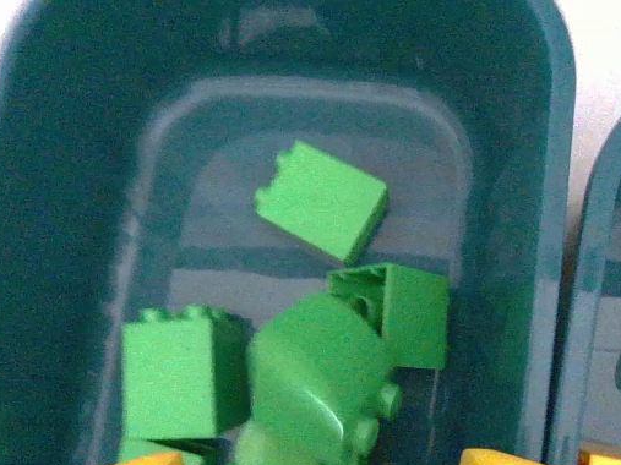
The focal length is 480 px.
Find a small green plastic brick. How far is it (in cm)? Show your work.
Position in the image: (320, 198)
Edges: (301, 238), (342, 162)
Size in the image = √((342 - 301)² + (238 - 162)²) = 86 px
True size ≈ 3.2 cm
Distance from the camera = focal length · true size / size in the image = 480 · 3.2 / 86 = 17.9 cm
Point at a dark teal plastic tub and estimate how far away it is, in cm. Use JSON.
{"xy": [140, 121], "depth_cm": 19.2}
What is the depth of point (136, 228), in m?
0.198
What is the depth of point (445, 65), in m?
0.160
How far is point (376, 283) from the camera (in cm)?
16.1
